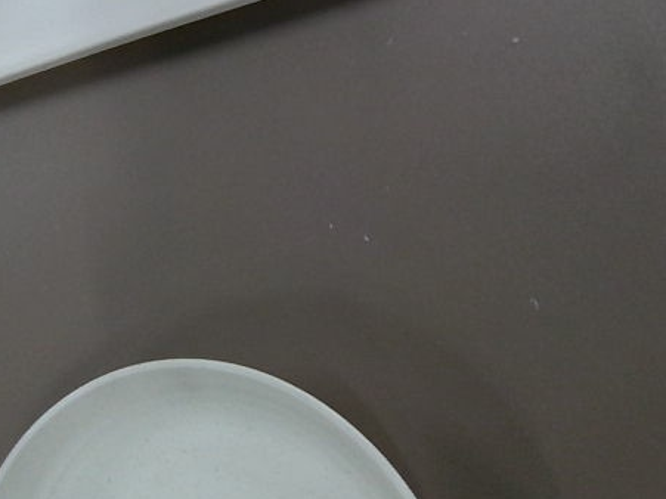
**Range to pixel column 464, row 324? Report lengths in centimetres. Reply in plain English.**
The distance between the lens and pixel column 464, row 324 is 24.3cm.

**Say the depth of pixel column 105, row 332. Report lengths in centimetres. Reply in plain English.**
From the lens, pixel column 105, row 332 is about 29.0cm away.

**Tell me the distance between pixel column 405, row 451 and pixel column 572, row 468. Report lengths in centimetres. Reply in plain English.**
Measured point to point, pixel column 405, row 451 and pixel column 572, row 468 are 5.6cm apart.

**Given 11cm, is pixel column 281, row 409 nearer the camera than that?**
No

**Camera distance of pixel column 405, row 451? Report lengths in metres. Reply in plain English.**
From the viewpoint of this photo, pixel column 405, row 451 is 0.247m away.

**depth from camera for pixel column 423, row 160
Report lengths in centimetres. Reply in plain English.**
Pixel column 423, row 160 has a depth from the camera of 25.2cm.

